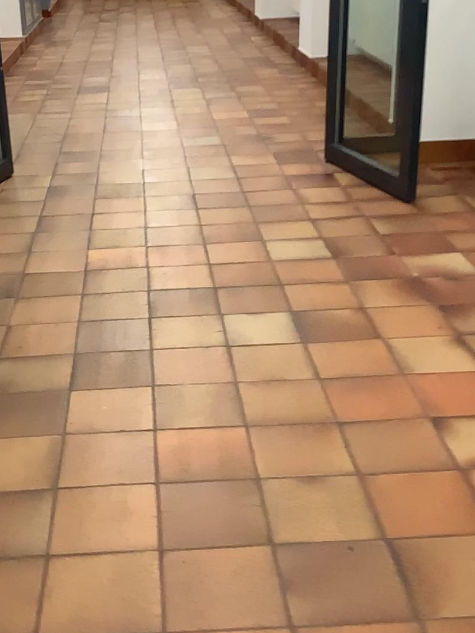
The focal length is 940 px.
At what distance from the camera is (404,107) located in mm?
4407

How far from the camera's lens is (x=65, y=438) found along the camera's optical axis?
249 centimetres

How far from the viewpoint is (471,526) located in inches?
84.7

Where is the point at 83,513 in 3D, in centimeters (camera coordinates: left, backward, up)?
(36, -219, -46)

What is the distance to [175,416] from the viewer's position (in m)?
2.59

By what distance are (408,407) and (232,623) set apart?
98cm

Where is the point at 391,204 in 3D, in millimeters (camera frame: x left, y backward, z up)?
(-695, -4294, 508)

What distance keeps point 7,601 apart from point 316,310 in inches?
64.7

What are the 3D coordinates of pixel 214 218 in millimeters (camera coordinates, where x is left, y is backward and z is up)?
(99, -4122, 435)

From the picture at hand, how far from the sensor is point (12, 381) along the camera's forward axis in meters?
2.77

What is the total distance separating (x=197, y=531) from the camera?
7.03 feet

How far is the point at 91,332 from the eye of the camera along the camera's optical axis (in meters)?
3.08

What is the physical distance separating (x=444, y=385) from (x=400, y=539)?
751 mm

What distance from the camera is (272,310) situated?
3249mm

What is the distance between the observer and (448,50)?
15.9 feet
